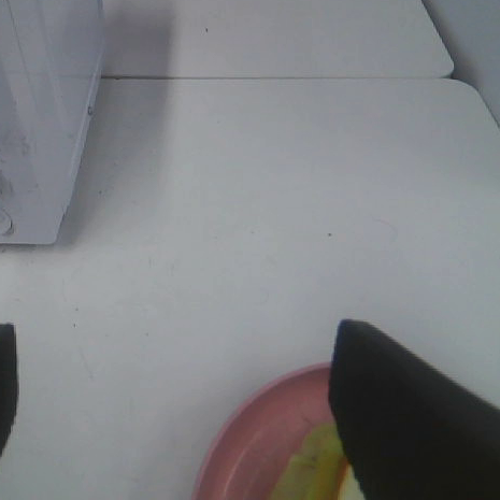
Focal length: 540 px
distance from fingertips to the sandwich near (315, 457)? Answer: Distance is 21.6 centimetres.
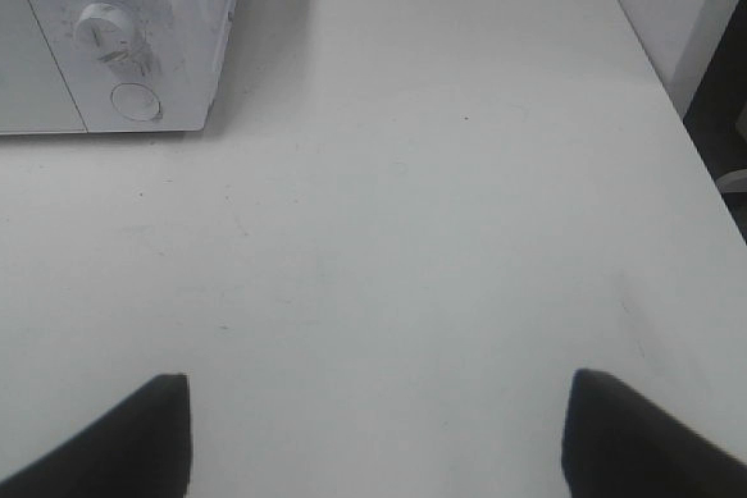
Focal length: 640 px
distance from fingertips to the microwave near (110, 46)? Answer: Distance is 40.3 centimetres.
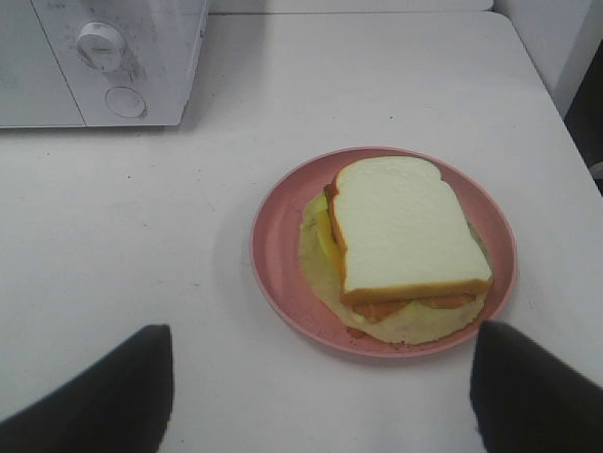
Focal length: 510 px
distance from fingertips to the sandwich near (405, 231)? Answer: Distance is 27.3 centimetres.
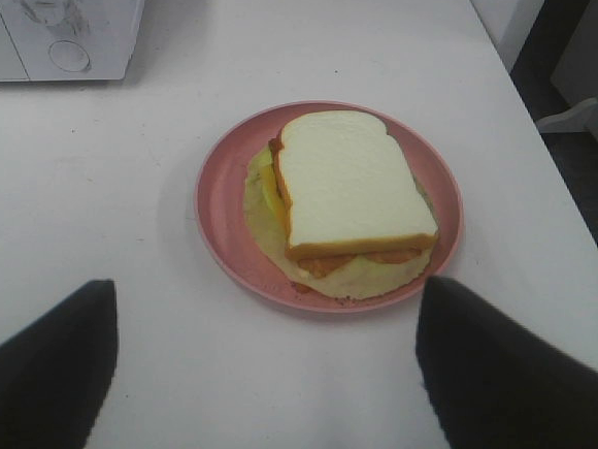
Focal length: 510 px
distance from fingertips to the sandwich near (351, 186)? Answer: Distance is 27.3 centimetres.
